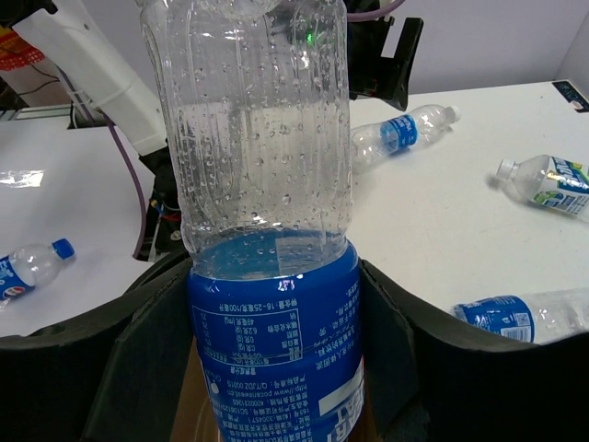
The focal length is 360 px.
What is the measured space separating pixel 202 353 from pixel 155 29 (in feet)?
0.315

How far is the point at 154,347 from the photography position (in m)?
0.097

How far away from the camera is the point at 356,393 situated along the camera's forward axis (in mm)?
124

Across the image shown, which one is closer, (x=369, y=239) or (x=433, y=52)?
(x=369, y=239)

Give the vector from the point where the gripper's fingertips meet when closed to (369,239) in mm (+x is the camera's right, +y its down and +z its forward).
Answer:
(122, 4, 408)

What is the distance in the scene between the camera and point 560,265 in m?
0.503

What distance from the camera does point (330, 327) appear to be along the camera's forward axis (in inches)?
4.25

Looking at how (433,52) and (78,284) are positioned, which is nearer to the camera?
(78,284)

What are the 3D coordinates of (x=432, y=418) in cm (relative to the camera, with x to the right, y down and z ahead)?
(2.7, 3.7, 7.0)

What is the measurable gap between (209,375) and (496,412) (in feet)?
0.286

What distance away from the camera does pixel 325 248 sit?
11.4 centimetres

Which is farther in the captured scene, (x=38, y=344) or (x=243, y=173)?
(x=243, y=173)

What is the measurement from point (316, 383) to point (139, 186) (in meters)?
0.612

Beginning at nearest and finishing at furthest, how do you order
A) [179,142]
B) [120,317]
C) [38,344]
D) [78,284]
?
[38,344]
[120,317]
[179,142]
[78,284]

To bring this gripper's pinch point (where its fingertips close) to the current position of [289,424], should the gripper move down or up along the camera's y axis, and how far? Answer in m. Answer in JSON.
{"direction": "down", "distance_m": 0.044}

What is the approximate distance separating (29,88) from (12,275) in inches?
27.48

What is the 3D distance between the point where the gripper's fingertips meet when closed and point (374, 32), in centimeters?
37.7

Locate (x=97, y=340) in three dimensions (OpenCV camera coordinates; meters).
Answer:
(-0.038, 0.022, 0.069)

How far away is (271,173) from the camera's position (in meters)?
0.108

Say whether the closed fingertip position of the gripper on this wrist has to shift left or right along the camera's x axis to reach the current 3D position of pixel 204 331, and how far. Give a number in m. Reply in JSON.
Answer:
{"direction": "left", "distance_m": 0.021}

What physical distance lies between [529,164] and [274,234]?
1.900 feet

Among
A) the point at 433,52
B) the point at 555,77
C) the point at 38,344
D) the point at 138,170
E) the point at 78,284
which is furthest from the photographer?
the point at 555,77

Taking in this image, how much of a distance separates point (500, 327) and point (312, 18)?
1.342 ft

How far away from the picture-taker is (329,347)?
109 mm

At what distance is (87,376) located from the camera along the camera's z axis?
0.066m

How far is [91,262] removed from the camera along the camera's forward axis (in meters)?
0.574

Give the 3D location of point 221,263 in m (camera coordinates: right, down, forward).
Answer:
(-0.022, 0.011, 0.108)
